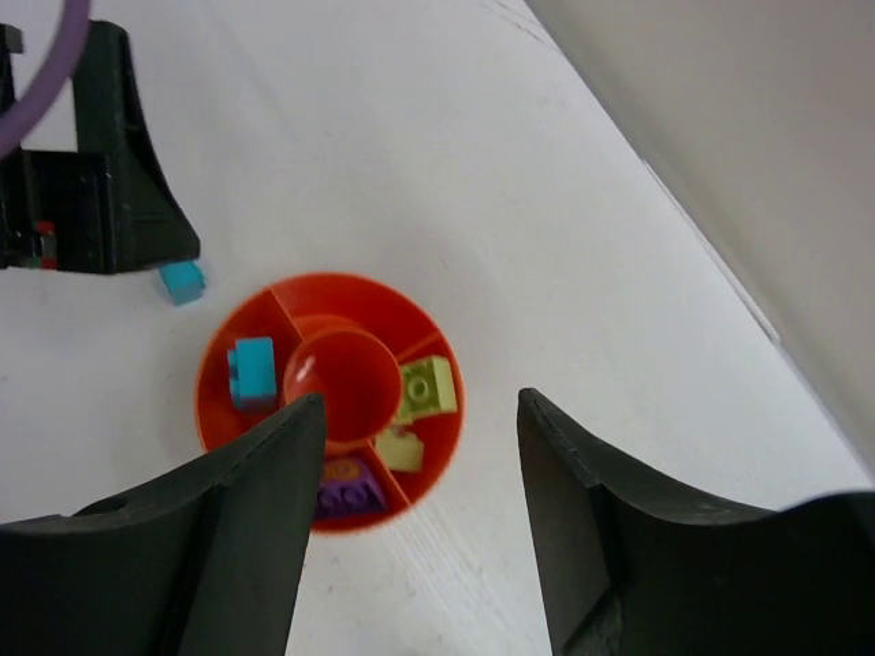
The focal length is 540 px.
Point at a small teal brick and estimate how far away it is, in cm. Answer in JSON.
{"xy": [250, 358], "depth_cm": 29.5}
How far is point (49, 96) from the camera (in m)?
0.157
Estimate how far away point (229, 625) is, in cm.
8.2
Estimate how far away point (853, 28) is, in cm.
40.3
